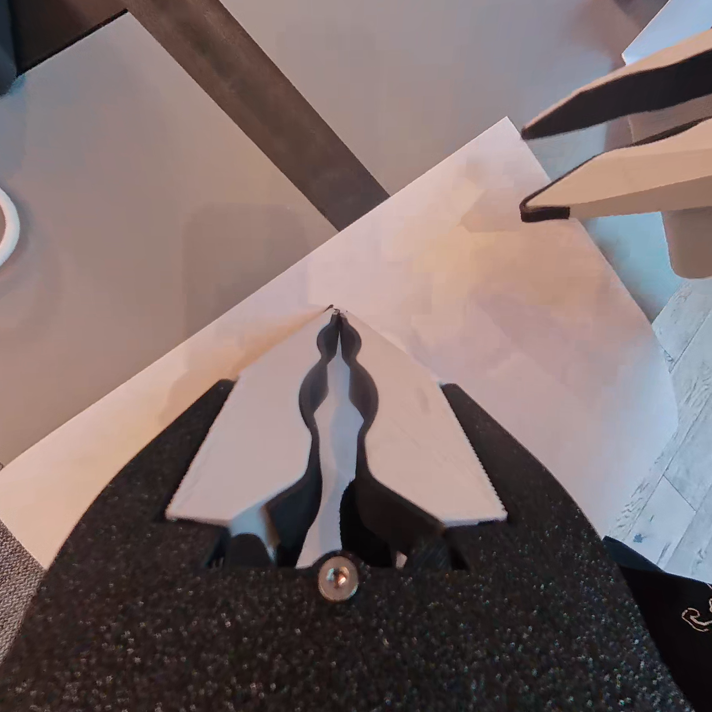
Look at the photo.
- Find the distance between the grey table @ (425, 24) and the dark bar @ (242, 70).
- Approximately 9.7 centimeters.
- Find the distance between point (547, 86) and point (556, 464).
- Approximately 20.0 centimeters.
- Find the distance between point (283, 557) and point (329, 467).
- Approximately 3.6 centimeters.
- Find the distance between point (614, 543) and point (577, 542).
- Approximately 55.2 centimeters.
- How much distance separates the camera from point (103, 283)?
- Approximately 13.0 centimeters.
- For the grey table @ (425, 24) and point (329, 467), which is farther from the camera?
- The grey table @ (425, 24).
